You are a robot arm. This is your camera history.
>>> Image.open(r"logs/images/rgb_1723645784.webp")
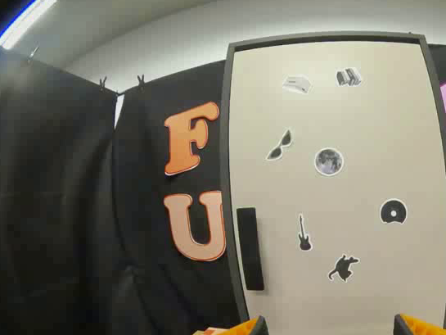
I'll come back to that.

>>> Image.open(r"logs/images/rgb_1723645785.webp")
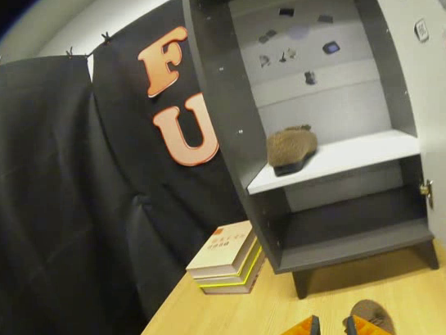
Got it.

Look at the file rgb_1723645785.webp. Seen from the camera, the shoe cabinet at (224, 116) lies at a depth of 0.481 m.
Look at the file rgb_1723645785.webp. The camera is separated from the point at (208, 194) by 1.040 m.
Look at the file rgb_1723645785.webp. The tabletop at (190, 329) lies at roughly 0.512 m from the camera.
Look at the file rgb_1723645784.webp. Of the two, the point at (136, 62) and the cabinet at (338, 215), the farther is the point at (136, 62).
